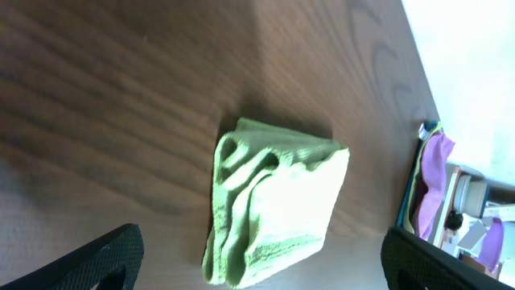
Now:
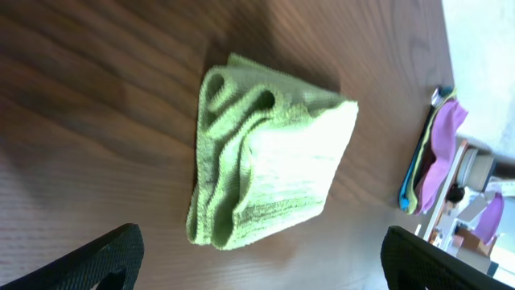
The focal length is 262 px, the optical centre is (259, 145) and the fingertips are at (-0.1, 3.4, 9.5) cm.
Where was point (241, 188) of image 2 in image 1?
[251, 232]
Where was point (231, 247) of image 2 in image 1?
[243, 286]
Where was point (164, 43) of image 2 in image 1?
[188, 116]
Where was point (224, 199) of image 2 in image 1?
[236, 241]
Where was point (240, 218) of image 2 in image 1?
[250, 259]
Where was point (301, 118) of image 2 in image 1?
[300, 172]
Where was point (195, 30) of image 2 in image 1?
[212, 103]
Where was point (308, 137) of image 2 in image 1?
[306, 186]
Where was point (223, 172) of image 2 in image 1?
[235, 219]
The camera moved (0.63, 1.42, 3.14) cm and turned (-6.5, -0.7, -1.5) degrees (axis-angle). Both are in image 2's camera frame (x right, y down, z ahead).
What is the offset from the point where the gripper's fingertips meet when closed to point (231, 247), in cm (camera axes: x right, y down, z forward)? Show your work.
Same point in image 1: (243, 286)
Lens distortion: small
Without the rotation = (243, 286) rotated by (6.5, 0.7, 1.5) degrees = (244, 249)
Shift in x = 244 − 231 = 13 px
Pixels from centre = 244 − 259 = -15 px
Depth = (focal length × move right − pixels from centre × move ahead) ÷ shift = (262 × 0.63 − (-15) × 3.14) ÷ 13 = (165.06 − (-47.1)) ÷ 13 = 212.16 ÷ 13 = 16.3 cm
Right of the camera = (x − centre x) × depth ÷ focal length = (231 − 259) × 16.3 ÷ 262 = -1.7 cm
Down from the camera = (y − centre y) × depth ÷ focal length = (247 − 145) × 16.3 ÷ 262 = 6.3 cm
From the fingertips = (right, down, depth) − fingertips = (-1.7, 6.3, 16.3) − (-0.1, 3.4, 9.5) = (-1.6, 2.9, 6.8) cm
Between the fingers? no
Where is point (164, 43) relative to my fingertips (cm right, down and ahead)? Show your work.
Same point in image 1: (188, 116)
Lens distortion: small
Without the rotation = (188, 116) rotated by (6.5, 0.7, 1.5) degrees = (191, 84)
Shift in y = 84 − 43 = 41 px
Pixels from centre = 84 − 145 = -61 px
Depth = (focal length × move down − pixels from centre × move ahead) ÷ shift = (262 × 1.42 − (-61) × 3.14) ÷ 41 = (372.04 − (-191.54)) ÷ 41 = 563.58 ÷ 41 = 13.7 cm
Right of the camera = (x − centre x) × depth ÷ focal length = (164 − 259) × 13.7 ÷ 262 = -5.0 cm
Down from the camera = (y − centre y) × depth ÷ focal length = (43 − 145) × 13.7 ÷ 262 = -5.3 cm
From the fingertips = (right, down, depth) − fingertips = (-5.0, -5.3, 13.7) − (-0.1, 3.4, 9.5) = (-4.9, -8.7, 4.2) cm
Between the fingers? no
